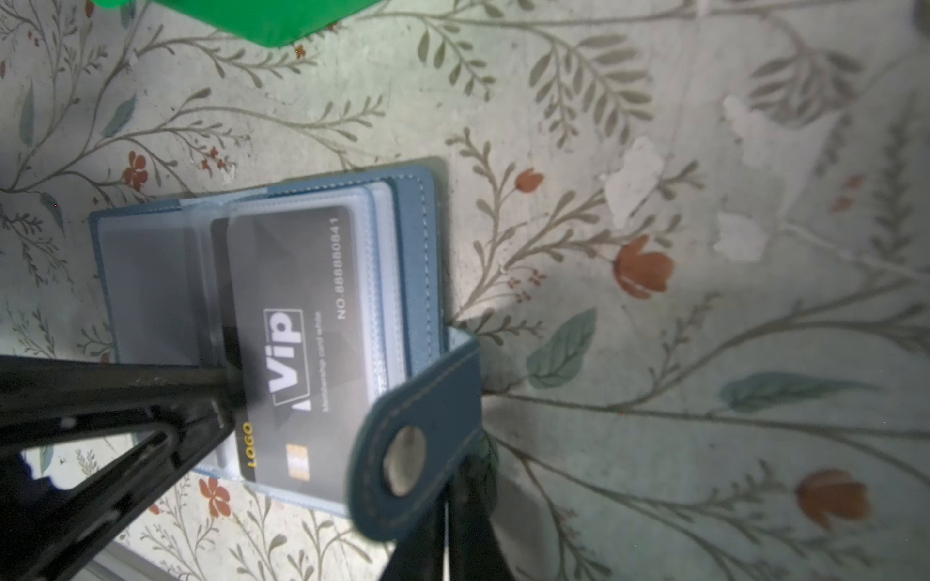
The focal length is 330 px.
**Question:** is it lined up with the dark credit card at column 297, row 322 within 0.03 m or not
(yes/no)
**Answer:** No.

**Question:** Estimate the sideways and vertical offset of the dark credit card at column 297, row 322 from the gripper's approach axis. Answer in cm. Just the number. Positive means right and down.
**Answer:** (-4.5, -3.3)

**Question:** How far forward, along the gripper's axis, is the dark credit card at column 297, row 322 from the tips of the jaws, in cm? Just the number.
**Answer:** 2.2

